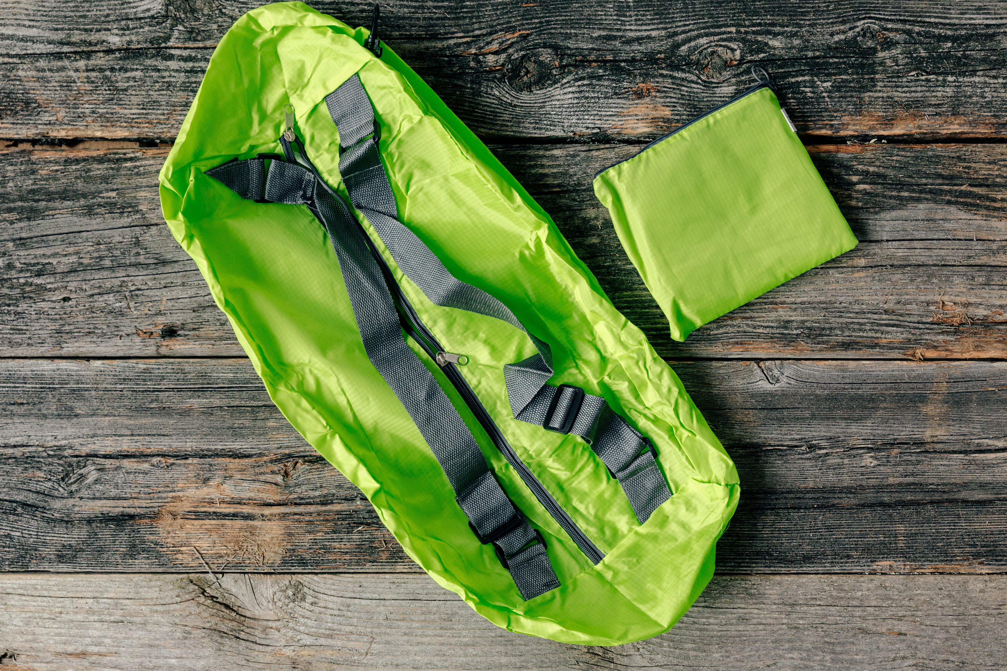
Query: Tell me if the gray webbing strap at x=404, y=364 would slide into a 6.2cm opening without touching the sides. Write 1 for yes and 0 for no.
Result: 1
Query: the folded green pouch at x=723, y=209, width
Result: 15.4cm
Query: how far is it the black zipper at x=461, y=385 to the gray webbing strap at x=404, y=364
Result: 4.8cm
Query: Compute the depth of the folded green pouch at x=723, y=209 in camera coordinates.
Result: 47.6cm
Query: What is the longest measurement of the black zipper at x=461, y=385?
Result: 40.9cm
